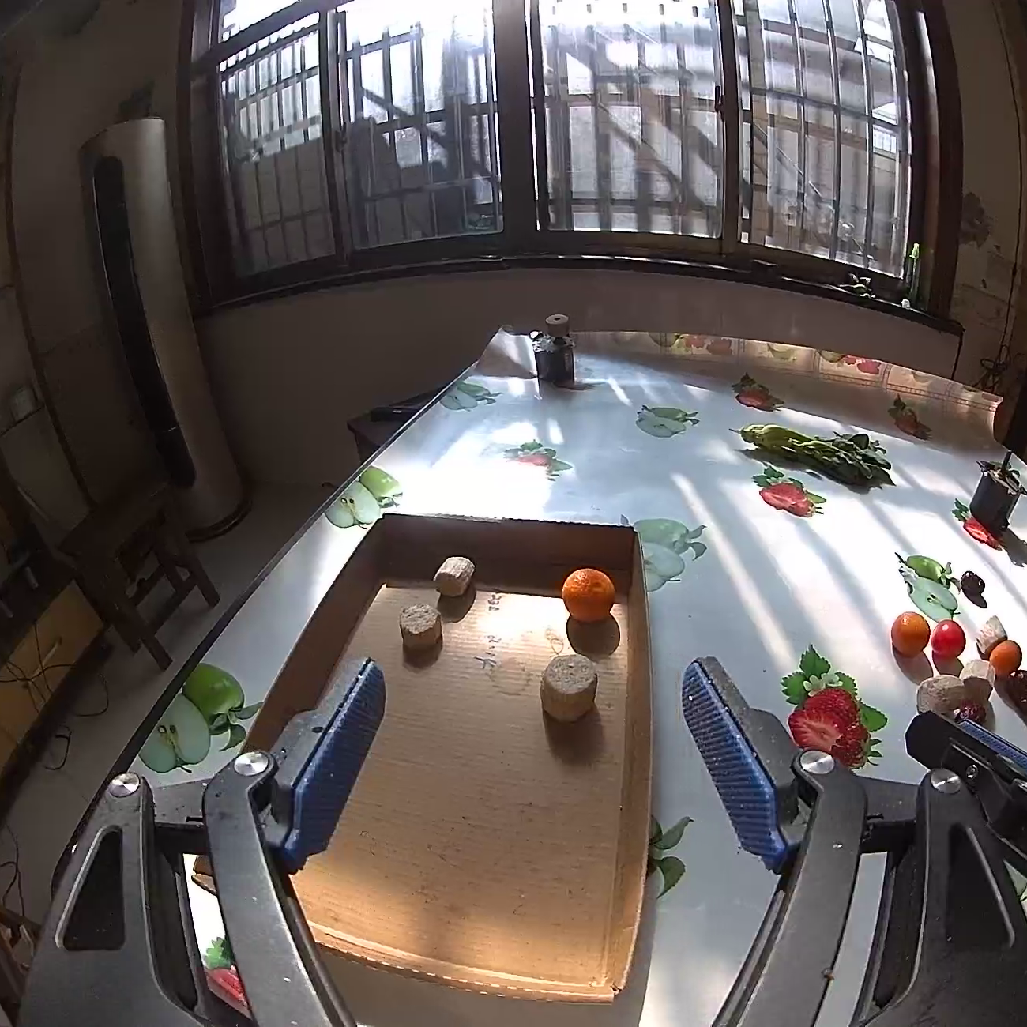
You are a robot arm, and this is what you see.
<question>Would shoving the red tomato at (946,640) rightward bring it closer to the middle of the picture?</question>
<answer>No</answer>
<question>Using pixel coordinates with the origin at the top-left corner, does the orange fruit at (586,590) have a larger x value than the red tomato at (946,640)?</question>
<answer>No</answer>
